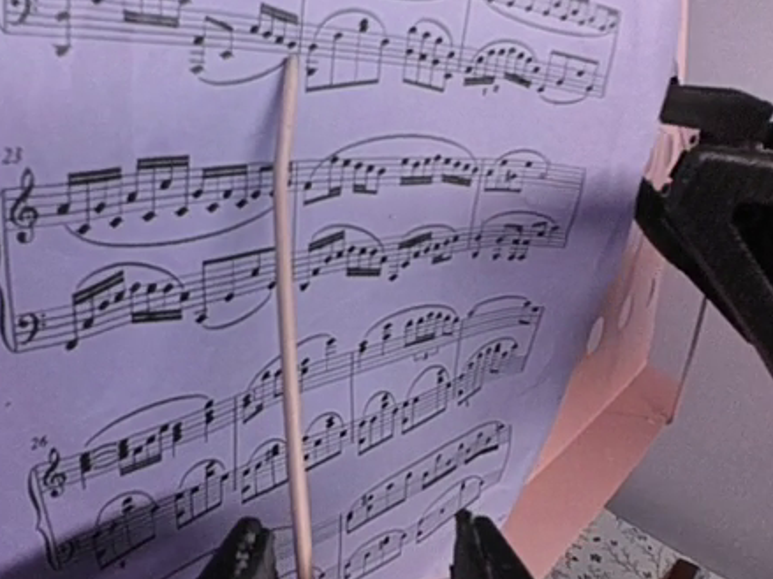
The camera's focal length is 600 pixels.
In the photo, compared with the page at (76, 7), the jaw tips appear lower.
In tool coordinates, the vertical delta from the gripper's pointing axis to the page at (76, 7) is 8.5 cm up.
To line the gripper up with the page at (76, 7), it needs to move 3.9 cm left.
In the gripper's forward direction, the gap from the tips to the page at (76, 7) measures 1.6 cm.
